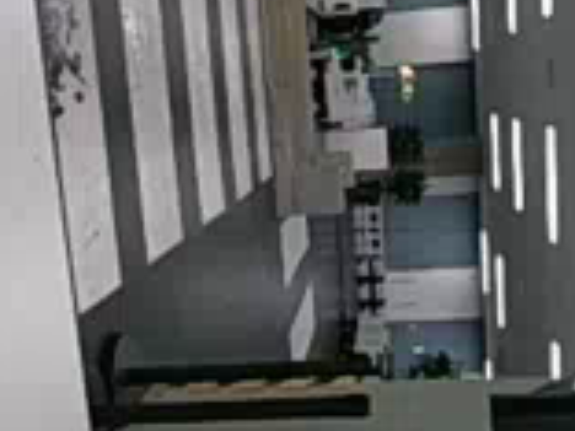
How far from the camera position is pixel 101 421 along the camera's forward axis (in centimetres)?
239.6

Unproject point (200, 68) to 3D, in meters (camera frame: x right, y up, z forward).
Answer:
(-0.465, 0.784, 4.288)

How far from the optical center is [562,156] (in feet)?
26.215

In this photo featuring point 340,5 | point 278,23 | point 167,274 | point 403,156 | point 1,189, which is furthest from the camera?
point 403,156

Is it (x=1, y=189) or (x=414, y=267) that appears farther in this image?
(x=414, y=267)

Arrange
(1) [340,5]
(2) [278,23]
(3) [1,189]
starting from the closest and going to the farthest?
1. (3) [1,189]
2. (2) [278,23]
3. (1) [340,5]

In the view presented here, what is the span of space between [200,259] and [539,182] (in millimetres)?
6296

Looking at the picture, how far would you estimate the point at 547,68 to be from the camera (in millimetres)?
8493

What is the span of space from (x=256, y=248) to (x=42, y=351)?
16.551ft

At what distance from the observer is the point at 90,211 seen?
264.2 cm

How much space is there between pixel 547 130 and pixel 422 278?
149.23 inches

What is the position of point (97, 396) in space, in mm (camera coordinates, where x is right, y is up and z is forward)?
(-598, -570, 2496)

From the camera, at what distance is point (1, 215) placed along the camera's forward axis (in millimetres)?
523

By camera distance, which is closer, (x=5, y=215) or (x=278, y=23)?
(x=5, y=215)

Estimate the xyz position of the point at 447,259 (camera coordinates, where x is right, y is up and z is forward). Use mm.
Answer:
(2334, -656, 11742)

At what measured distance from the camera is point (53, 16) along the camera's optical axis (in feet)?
8.032

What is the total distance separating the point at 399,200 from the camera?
11.804m

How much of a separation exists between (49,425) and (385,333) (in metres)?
11.657

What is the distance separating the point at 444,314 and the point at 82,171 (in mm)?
9774

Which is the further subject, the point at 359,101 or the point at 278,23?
the point at 359,101

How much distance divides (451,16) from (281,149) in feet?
19.123

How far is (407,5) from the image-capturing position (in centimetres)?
1165.4

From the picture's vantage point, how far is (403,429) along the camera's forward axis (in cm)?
261.6
